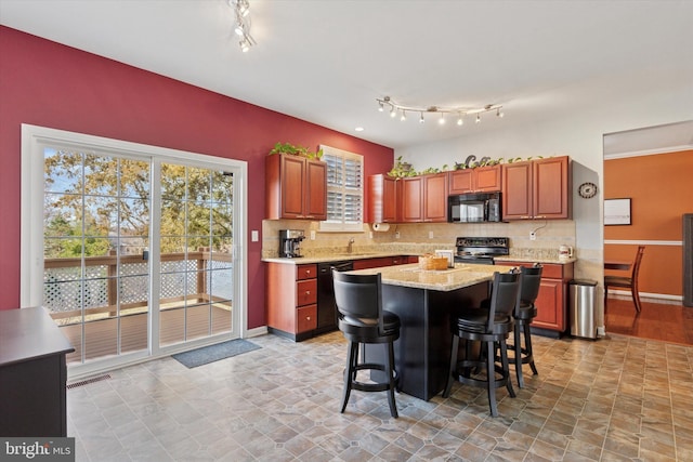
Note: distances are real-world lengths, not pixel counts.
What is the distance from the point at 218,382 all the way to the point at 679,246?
770cm

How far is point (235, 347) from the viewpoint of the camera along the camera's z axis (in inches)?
153

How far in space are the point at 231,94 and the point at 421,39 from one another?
7.39 feet

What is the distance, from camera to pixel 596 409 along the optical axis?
2539mm

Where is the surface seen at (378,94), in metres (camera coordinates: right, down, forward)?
(0.36, -1.55, 4.02)

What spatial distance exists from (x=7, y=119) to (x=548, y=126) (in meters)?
5.88

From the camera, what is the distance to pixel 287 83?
3744 mm

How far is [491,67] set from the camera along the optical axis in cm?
335

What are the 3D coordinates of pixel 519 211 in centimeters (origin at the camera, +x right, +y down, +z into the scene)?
(237, -27, 486)

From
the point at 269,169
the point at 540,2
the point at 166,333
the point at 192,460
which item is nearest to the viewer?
the point at 192,460

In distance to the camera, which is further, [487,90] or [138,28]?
[487,90]

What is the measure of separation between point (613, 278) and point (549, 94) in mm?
3387

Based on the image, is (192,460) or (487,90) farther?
(487,90)

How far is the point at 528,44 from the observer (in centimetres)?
294

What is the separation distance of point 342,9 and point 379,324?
7.20ft

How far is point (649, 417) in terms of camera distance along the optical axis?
95.9 inches

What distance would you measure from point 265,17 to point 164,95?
1592 mm

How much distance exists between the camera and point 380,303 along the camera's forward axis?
233 centimetres

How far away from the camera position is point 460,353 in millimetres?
3051

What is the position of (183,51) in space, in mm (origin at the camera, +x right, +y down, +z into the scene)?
(-1418, -1564, 3076)

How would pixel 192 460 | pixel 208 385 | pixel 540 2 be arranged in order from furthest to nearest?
pixel 208 385, pixel 540 2, pixel 192 460

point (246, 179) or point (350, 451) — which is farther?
point (246, 179)

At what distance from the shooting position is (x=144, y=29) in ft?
9.04
